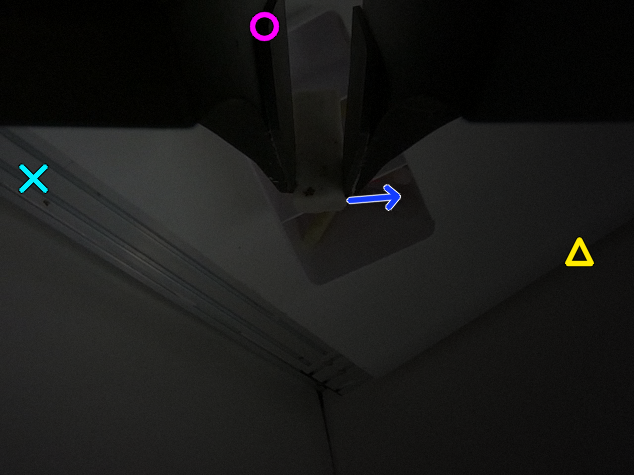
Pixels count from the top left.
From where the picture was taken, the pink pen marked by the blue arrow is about 11.2 in away.
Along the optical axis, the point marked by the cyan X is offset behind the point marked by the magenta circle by 11.7 in.
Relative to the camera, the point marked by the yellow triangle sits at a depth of 18.4 in.
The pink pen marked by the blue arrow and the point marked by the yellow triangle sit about 12.6 in from each other.
